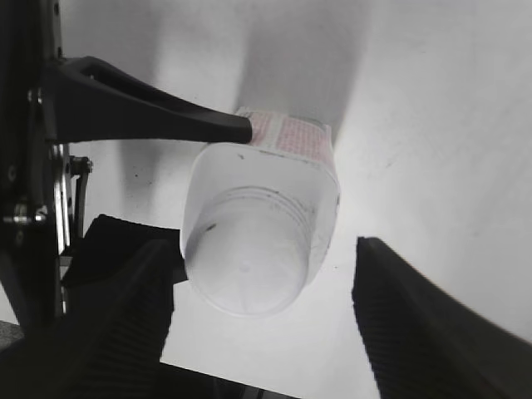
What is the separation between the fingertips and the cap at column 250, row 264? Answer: I estimate 0.3 in.
